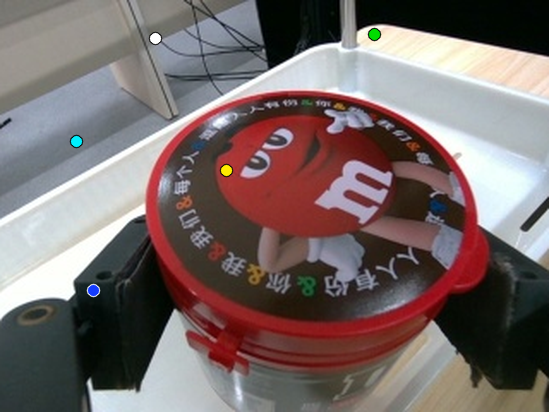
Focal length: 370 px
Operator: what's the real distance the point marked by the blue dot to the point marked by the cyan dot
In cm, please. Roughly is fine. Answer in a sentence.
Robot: I get 180 cm.
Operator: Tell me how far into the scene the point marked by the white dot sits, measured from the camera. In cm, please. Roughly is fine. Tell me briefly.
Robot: Maybe 138 cm.
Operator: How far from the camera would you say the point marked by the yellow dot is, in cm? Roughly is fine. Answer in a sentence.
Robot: It's about 8 cm away.
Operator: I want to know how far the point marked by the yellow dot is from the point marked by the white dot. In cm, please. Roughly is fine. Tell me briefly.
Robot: About 151 cm, straight-line.
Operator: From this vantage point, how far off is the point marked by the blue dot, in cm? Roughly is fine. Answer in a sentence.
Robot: I'd say 7 cm.
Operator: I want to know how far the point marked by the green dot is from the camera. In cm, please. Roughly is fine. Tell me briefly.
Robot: 45 cm or so.
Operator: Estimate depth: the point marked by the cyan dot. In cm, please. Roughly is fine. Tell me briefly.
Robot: About 163 cm from the camera.
